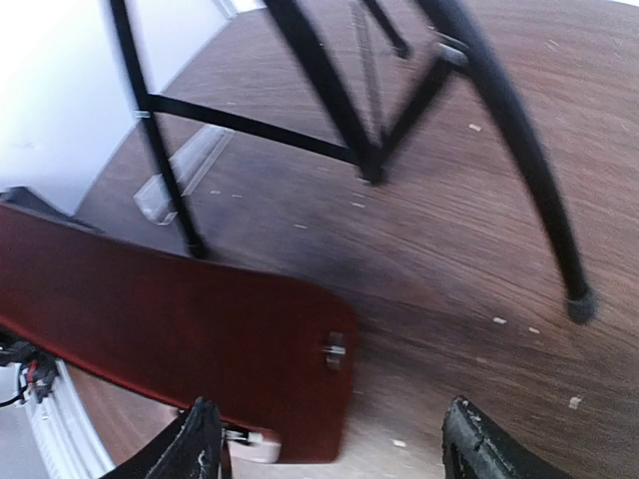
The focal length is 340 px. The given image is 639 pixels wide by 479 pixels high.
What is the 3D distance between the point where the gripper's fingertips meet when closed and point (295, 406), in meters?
0.06

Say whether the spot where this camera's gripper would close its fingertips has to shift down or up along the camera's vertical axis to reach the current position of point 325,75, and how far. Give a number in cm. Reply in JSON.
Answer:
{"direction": "up", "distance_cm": 14.0}

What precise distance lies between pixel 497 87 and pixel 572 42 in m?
0.29

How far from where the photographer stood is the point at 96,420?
260mm

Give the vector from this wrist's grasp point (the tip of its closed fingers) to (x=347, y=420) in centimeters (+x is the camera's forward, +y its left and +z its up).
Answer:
(8.9, -1.2, -5.4)

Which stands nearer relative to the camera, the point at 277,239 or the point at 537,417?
the point at 537,417

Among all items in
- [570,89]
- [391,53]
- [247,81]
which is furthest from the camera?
[247,81]

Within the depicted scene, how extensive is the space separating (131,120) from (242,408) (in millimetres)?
651

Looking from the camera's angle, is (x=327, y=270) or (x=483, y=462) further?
(x=327, y=270)

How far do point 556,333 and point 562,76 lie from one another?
0.23 meters

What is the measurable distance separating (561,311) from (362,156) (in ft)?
0.52

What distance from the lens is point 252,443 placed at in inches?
5.01

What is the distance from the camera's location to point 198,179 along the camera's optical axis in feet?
1.17

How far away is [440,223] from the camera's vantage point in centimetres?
21.7

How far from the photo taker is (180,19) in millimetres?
587

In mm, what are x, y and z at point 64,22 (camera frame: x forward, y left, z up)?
(403, 475, 393)

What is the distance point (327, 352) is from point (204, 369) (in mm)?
74

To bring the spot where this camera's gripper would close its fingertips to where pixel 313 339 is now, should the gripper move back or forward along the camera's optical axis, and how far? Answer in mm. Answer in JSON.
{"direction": "forward", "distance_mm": 73}

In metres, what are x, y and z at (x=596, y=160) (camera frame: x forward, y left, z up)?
(0.184, -0.195, 0.055)

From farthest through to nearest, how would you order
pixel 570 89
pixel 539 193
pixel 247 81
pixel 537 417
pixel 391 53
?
pixel 247 81, pixel 391 53, pixel 570 89, pixel 537 417, pixel 539 193

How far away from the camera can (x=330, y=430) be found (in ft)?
0.55

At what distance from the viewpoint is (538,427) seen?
0.446 ft

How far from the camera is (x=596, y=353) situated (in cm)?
13.8

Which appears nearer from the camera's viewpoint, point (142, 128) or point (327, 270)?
point (142, 128)

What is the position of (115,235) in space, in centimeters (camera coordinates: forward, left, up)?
(38.8, 27.5, 0.3)

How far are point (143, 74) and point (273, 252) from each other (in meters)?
0.16

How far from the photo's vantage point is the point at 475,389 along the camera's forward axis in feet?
0.53
